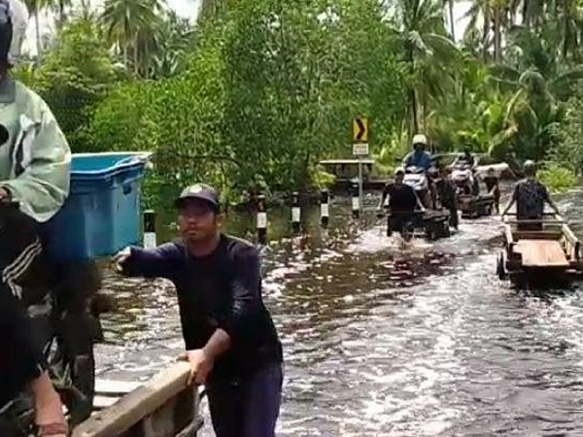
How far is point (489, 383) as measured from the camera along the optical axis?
9963 millimetres

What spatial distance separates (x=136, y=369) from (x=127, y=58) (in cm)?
6153

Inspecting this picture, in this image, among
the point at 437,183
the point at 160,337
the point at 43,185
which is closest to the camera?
the point at 43,185

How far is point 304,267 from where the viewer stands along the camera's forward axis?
17.7m

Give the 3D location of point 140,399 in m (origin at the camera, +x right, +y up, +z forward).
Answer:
(-0.62, -0.74, 5.10)

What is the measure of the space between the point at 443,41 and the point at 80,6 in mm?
24929

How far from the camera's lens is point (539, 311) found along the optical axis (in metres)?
13.6

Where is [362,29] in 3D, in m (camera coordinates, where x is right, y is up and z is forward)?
(1.81, 4.79, 31.55)

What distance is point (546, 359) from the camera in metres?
10.9

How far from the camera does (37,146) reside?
10.3 ft

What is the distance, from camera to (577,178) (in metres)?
43.3

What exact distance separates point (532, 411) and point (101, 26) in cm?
6044

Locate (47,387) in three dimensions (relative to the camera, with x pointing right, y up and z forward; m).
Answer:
(-0.62, -0.43, 3.16)

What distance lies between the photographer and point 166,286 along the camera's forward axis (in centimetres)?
1590

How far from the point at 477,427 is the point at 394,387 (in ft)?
4.32

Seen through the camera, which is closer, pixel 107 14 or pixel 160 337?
pixel 160 337

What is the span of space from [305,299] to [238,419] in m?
9.45

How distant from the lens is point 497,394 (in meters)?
9.54

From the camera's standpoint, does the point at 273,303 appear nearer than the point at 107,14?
Yes

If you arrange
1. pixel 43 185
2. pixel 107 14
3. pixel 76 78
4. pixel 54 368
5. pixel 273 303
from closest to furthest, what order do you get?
pixel 43 185 < pixel 54 368 < pixel 273 303 < pixel 76 78 < pixel 107 14

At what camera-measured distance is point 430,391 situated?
967 centimetres

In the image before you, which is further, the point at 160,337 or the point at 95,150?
the point at 95,150

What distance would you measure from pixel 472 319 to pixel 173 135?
15.7 m
